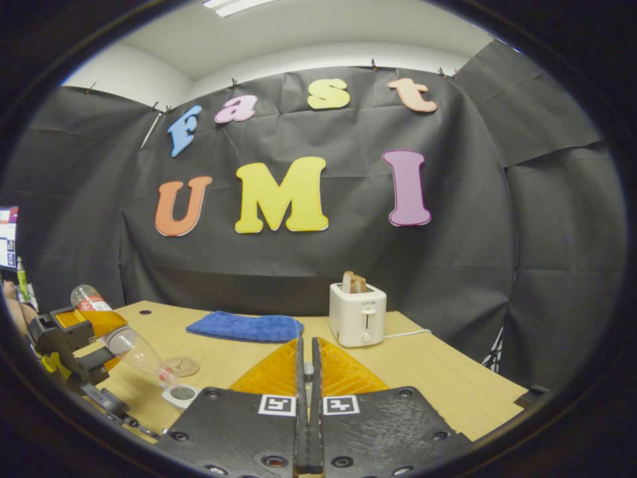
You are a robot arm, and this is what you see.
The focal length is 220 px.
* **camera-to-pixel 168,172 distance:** 87.0 centimeters
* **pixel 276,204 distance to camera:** 75.8 centimeters
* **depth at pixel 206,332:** 51.3 centimeters
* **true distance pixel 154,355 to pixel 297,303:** 51.4 centimeters
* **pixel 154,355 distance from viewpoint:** 33.3 centimeters
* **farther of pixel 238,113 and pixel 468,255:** pixel 238,113
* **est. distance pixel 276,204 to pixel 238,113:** 68.9 centimeters
